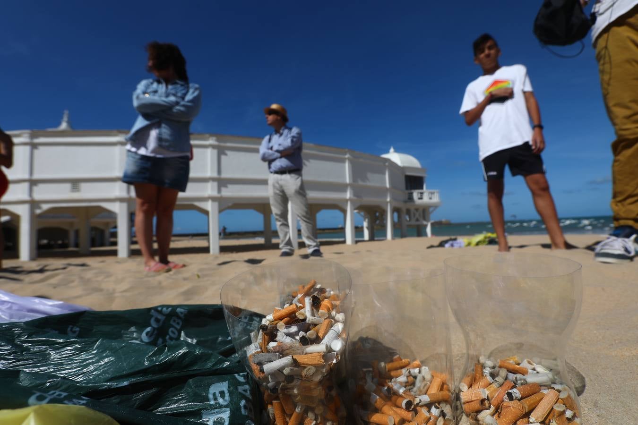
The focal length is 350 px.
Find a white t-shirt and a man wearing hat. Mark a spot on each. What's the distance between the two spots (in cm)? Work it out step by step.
White t-shirt: pixel (501, 112), depth ≈ 287.2 cm
Man wearing hat: pixel (287, 180), depth ≈ 355.0 cm
Gap across the image ≈ 188.8 cm
Depth gap = 355.0 − 287.2 = 67.8 cm
Total distance = √(gap across the image² + depth gap²) = √(188.8² + 67.8²) = 200.6 cm
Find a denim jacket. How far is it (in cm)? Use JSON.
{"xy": [167, 111], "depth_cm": 272.6}
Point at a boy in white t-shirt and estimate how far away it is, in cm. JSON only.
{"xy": [509, 137], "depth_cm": 280.6}
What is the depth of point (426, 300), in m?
1.219
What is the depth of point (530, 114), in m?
2.837
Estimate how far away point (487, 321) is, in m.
1.218
